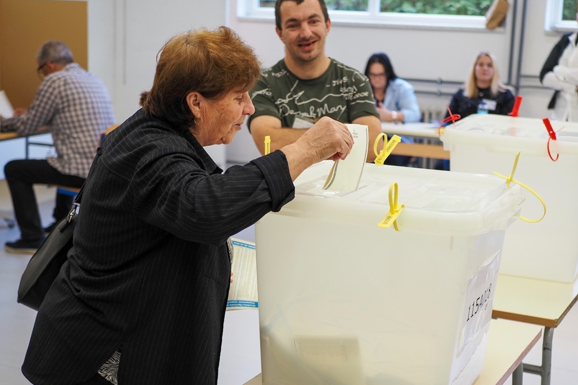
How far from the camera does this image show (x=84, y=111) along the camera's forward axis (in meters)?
4.23

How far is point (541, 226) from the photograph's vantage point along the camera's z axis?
1.74 meters

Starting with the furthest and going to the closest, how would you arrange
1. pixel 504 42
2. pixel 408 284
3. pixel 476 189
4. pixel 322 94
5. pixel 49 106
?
pixel 504 42 → pixel 49 106 → pixel 322 94 → pixel 476 189 → pixel 408 284

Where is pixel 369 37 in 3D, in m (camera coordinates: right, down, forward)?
(0.71, -1.36, 6.33)

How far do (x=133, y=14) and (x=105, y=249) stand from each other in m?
4.56

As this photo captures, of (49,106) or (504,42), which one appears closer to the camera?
(49,106)

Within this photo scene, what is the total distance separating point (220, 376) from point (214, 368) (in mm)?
1653

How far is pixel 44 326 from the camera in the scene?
1.24m

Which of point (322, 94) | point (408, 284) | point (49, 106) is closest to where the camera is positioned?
point (408, 284)

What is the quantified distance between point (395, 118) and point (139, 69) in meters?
1.94

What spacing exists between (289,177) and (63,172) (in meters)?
3.48

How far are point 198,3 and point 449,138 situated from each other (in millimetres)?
3610

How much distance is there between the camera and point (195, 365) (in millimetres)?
1171

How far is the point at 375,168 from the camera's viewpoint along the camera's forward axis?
1297mm

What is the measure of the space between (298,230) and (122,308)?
1.03 ft

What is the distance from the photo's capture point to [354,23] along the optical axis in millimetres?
6355

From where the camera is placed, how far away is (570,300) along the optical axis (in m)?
1.65

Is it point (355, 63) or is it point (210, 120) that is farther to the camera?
point (355, 63)

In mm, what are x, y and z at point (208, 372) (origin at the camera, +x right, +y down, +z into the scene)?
(-133, 297, 1193)

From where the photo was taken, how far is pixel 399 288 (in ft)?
3.33

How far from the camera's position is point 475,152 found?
5.73 feet

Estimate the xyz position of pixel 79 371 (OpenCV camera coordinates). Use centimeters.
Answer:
(-35, 30, 122)
